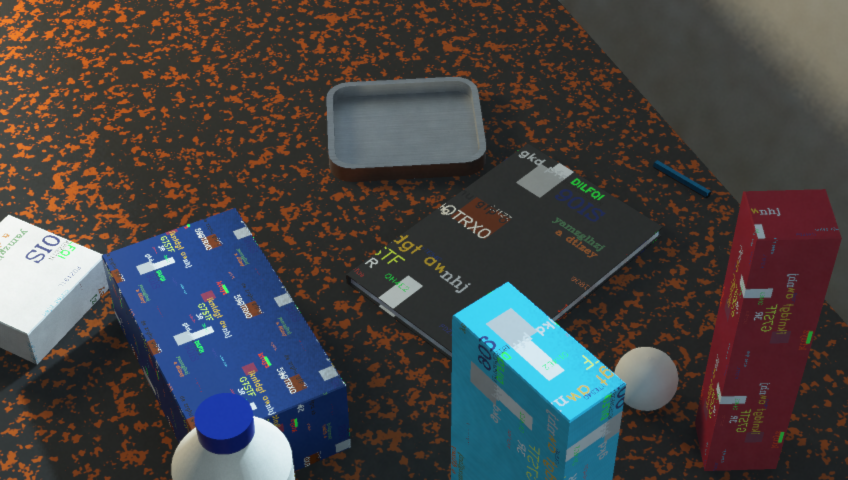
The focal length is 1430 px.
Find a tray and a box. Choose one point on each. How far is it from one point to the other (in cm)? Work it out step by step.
Tray: pixel (405, 129), depth ≈ 108.7 cm
Box: pixel (765, 326), depth ≈ 77.3 cm
Gap across the image ≈ 23.8 cm
Depth gap = 108.7 - 77.3 = 31.4 cm
Straight-line distance = √(gap across the image² + depth gap²) = √(23.8² + 31.4²) = 39.4 cm
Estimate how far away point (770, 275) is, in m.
0.744
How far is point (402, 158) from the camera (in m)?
1.064
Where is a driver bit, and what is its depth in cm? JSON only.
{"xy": [681, 179], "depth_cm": 104.3}
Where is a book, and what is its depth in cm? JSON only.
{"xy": [503, 241], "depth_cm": 99.4}
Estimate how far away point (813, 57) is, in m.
1.303
